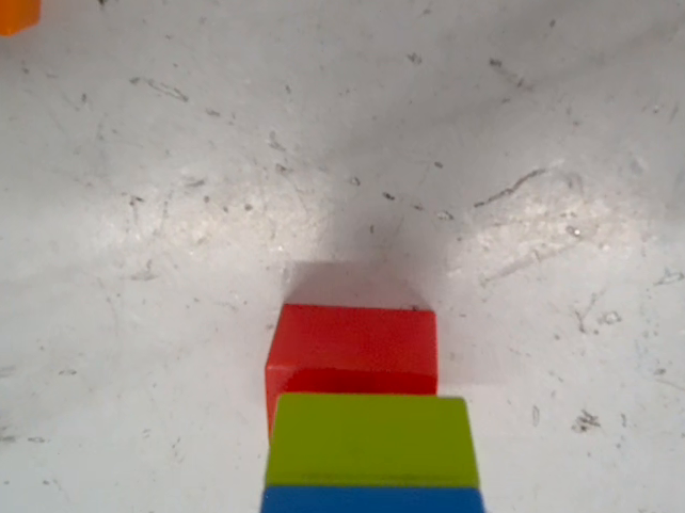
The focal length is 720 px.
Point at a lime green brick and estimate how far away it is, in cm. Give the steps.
Location: (350, 439)
Endpoints: (272, 439), (471, 441)
Size in pixels = √((471 − 272)² + (441 − 439)²) = 199 px
Physical size ≈ 3.0 cm
Depth = focal length × physical size ÷ size in pixels = 720 × 3.0 ÷ 199 = 10.9 cm
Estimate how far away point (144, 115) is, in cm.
13.2
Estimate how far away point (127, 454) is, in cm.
16.4
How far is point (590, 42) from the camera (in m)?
0.121
